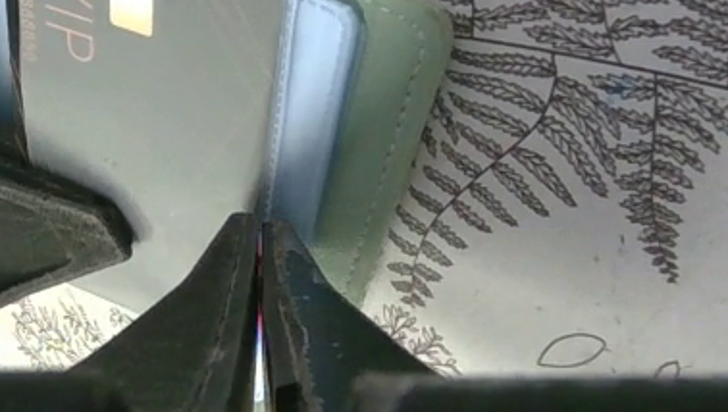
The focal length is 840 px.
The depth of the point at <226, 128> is 140 millimeters.
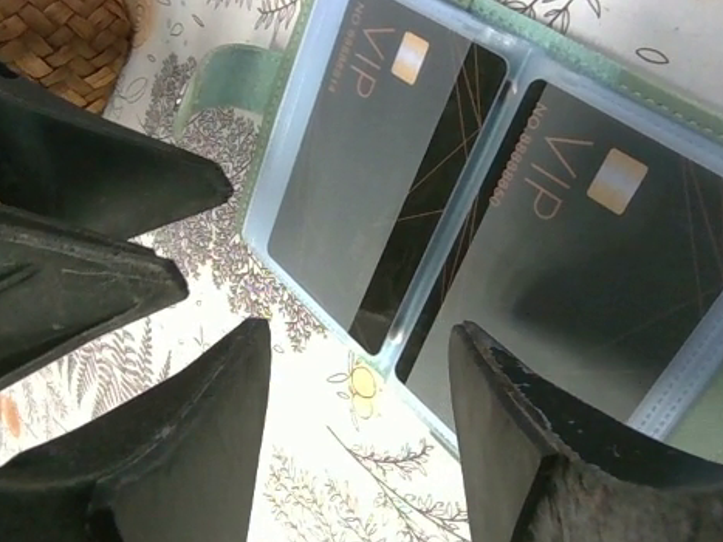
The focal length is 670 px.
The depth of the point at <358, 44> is 174 millimeters.
